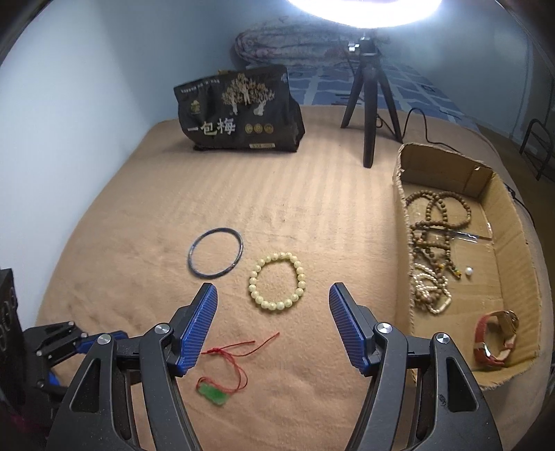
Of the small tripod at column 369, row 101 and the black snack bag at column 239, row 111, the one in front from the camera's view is the small tripod.
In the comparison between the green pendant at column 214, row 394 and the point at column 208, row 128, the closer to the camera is the green pendant at column 214, row 394.
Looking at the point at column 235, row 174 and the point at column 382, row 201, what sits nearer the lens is the point at column 382, row 201.
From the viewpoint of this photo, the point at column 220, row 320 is 0.194m away.
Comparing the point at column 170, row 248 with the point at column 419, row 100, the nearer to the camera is the point at column 170, row 248.
